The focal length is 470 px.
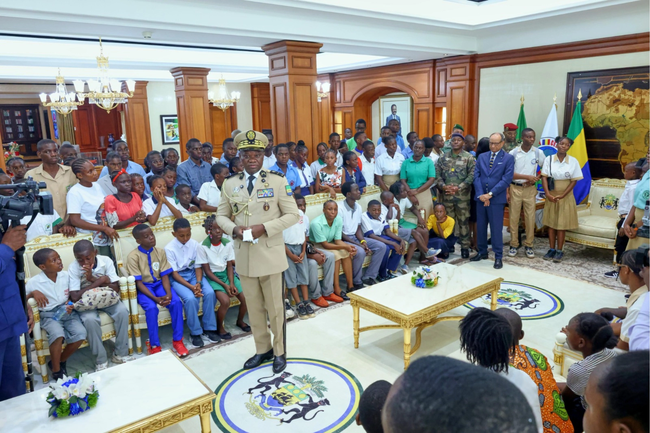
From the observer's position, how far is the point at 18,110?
15.6 metres

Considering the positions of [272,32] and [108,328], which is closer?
[108,328]

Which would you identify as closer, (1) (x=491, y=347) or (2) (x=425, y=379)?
(2) (x=425, y=379)

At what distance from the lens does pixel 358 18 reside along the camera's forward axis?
6.66 meters

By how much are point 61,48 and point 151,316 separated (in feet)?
23.0

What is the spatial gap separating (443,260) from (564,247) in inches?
76.7

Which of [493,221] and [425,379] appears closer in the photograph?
[425,379]

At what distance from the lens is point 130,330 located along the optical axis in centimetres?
394

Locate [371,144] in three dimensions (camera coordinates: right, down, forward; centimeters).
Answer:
(64, -98, 641)

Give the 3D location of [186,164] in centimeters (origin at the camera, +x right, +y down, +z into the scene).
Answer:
(-167, -63, 568)

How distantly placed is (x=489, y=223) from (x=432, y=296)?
8.94ft

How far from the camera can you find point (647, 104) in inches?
259

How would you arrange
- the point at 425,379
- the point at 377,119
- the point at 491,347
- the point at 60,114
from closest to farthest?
the point at 425,379 < the point at 491,347 < the point at 377,119 < the point at 60,114

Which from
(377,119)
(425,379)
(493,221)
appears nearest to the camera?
(425,379)

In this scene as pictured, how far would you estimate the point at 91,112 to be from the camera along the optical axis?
1517 centimetres

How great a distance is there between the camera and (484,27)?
7.59m

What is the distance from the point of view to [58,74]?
1018cm

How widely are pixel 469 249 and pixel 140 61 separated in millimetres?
7118

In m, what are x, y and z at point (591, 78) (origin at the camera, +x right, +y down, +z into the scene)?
(4.01, -2.08, 7.06)

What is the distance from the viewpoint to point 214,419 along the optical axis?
3076mm

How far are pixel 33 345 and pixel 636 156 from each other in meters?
7.71

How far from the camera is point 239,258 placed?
348cm

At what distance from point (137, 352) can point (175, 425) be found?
3.78ft
